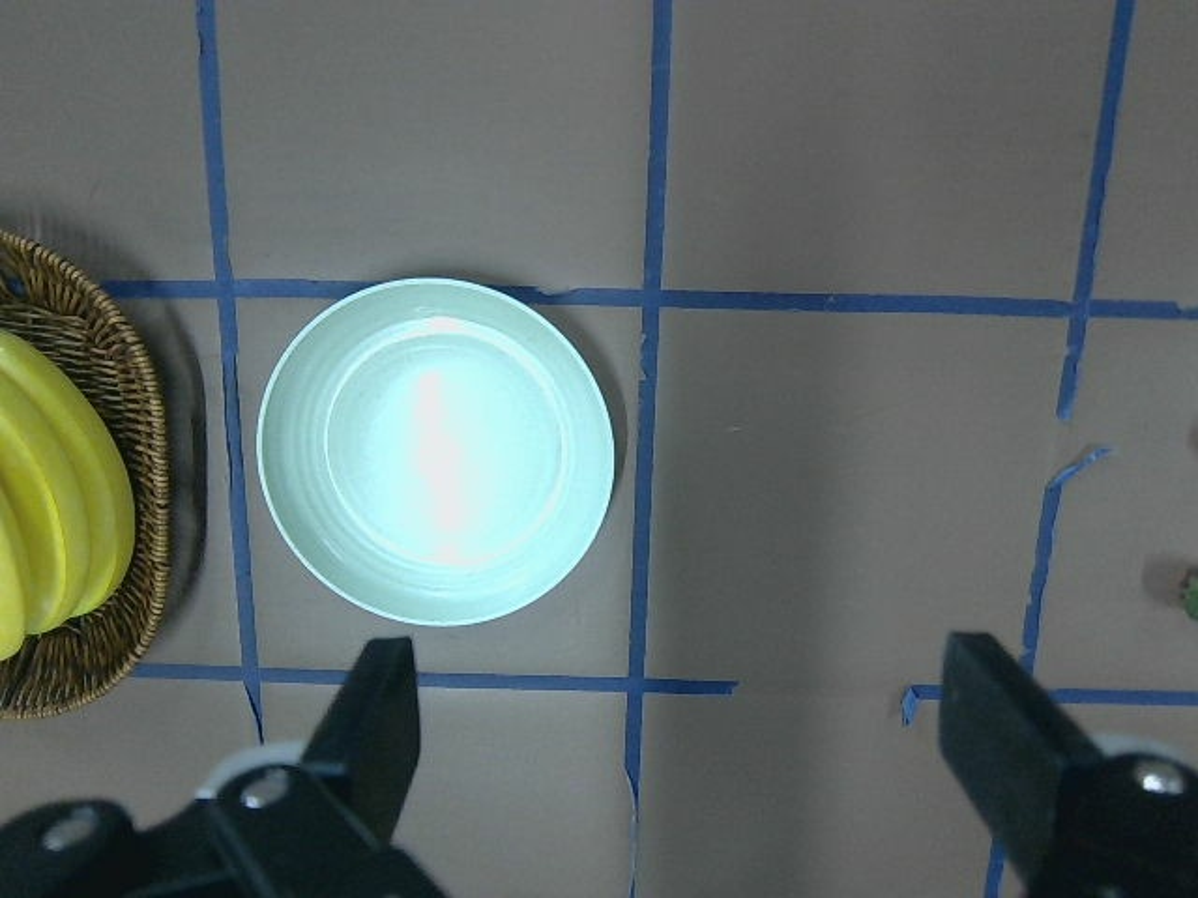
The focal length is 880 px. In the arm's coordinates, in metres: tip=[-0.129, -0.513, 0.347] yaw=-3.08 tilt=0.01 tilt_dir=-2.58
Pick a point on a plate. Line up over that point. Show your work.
Plate: at (438, 453)
Going straight down, the gripper lands at: (642, 393)
Error right in the image ≈ -0.117 m
Error up in the image ≈ -0.032 m
Image right, in the arm's axes = (cos(yaw), sin(yaw)) = (cos(-3.08), sin(-3.08)) = (-0.998, -0.062)
Image up, in the arm's axes = (-sin(yaw), cos(yaw)) = (0.062, -0.998)
Move = error right × image right + error up × image up = -0.117 × (-0.998, -0.062) + (-0.032) × (0.062, -0.998) = (0.115, 0.039) m
Target = tip + move = (-0.129, -0.513) + (0.115, 0.039) = (-0.014, -0.474) m
Distance to move = √(0.115² + 0.039²) = 0.121 m
Lined up to begin with (within 0.02 m)? 0.121 ≥ 0.02, so no
